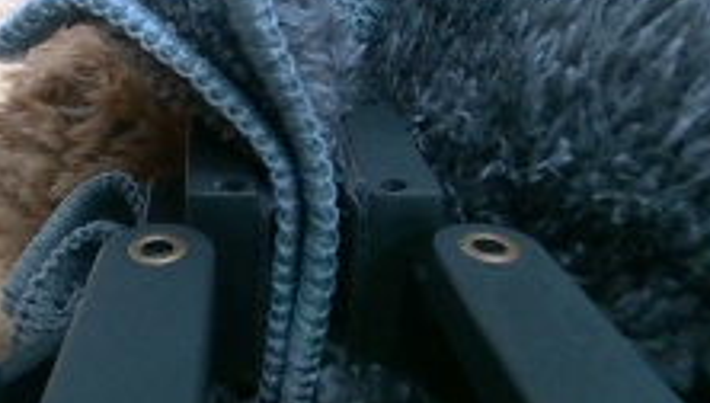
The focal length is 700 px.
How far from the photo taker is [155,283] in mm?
70

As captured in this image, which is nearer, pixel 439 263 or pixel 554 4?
pixel 439 263

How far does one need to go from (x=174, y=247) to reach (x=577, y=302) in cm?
4.2

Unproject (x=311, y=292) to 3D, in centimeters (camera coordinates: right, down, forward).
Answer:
(-0.6, 1.2, 9.1)

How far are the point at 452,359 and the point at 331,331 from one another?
2.1 cm

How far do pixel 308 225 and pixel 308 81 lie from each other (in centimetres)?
1.9

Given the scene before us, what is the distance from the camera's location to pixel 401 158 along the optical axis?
94 mm

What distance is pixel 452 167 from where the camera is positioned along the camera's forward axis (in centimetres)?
12.4

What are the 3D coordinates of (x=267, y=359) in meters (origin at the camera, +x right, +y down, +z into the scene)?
(-0.012, 0.021, 0.094)

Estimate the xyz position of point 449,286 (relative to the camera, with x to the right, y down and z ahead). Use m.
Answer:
(0.009, 0.009, 0.076)

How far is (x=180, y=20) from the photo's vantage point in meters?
0.091

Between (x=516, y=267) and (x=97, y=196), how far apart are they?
7.5 centimetres

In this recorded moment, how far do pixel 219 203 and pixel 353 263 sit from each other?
0.063 ft

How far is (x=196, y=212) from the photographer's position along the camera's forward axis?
0.084m

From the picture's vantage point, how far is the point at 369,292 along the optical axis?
0.090m

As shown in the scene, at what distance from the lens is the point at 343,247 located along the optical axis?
0.305 ft

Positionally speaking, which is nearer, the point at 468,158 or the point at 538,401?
the point at 538,401

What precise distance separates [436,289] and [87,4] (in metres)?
0.058

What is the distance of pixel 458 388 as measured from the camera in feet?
0.261

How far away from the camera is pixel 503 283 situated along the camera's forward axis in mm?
75
